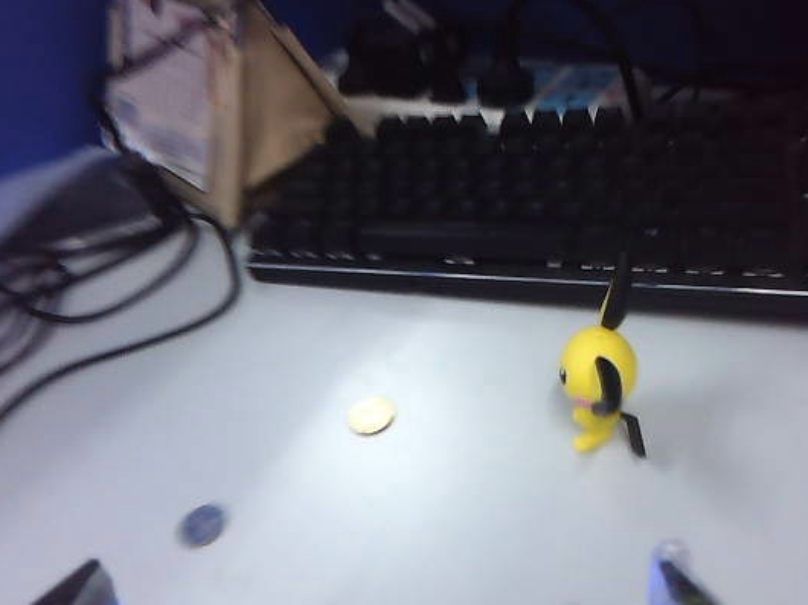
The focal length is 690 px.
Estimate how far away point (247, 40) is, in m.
0.411
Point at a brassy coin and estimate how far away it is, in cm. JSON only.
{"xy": [371, 416], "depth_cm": 31.1}
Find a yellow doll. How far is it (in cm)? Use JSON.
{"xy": [601, 377], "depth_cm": 23.9}
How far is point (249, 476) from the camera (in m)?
0.297
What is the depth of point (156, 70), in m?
0.475
